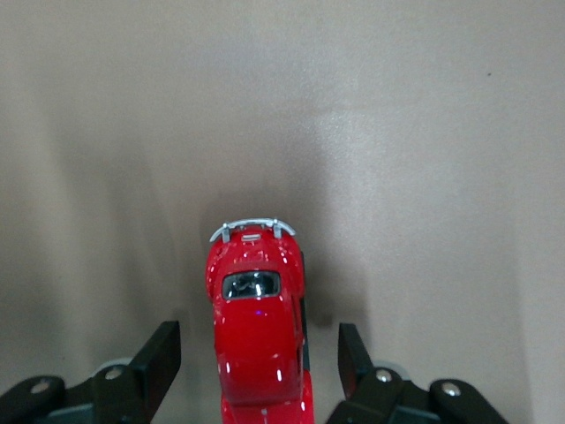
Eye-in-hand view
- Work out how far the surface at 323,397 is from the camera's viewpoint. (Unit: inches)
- 7.3 in.
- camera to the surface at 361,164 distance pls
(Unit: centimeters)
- 17.0 cm.
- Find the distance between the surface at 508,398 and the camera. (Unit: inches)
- 7.3 in.
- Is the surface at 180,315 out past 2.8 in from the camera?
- Yes.
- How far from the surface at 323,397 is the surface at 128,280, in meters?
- 0.122 m.
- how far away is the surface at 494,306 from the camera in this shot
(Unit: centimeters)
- 17.9 cm.
